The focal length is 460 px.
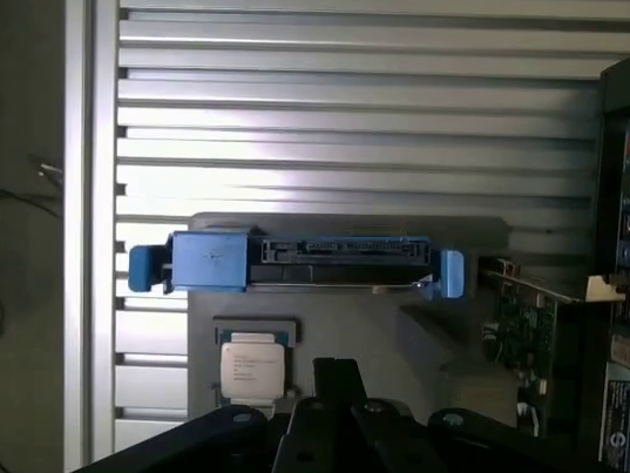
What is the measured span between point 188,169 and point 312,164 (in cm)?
8.7

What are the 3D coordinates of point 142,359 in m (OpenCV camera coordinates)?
(-0.124, 0.088, 0.324)

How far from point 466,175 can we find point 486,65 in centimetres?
7.6

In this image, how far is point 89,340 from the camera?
1.072 ft

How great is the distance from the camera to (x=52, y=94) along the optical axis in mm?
1079

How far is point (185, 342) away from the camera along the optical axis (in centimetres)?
32.1

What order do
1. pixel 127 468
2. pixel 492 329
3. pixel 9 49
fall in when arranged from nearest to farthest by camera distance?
pixel 127 468
pixel 492 329
pixel 9 49

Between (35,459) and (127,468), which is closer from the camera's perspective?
(127,468)

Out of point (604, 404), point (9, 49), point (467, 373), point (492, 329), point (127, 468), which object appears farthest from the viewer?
point (9, 49)

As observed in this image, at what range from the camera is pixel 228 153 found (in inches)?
12.56

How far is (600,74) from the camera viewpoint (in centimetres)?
32.1

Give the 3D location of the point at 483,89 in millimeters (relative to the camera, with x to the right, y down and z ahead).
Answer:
(115, -100, 321)

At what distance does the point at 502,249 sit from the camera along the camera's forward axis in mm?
322

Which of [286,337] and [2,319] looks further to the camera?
[2,319]

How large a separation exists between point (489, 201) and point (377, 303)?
10.5 centimetres

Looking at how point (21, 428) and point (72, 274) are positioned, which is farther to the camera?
point (21, 428)

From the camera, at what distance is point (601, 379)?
12.21 inches

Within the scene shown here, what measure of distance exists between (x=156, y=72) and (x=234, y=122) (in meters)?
0.065

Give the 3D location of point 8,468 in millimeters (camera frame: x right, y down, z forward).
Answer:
(-794, 603, 1141)

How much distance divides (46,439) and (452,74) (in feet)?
4.244

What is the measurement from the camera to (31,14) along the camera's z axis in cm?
107.7

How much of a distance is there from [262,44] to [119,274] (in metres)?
0.189

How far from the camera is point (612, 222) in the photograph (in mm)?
304
